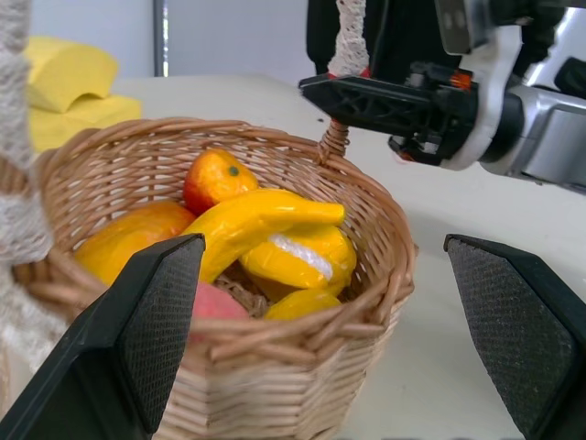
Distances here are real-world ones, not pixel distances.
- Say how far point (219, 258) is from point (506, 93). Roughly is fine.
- Around 188 mm
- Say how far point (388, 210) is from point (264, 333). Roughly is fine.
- Around 123 mm
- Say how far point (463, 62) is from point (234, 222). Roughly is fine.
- Around 160 mm
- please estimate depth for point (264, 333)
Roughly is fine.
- Around 120 mm
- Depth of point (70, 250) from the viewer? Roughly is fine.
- Around 207 mm
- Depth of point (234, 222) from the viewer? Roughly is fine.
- Around 217 mm
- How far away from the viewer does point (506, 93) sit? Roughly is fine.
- Around 198 mm
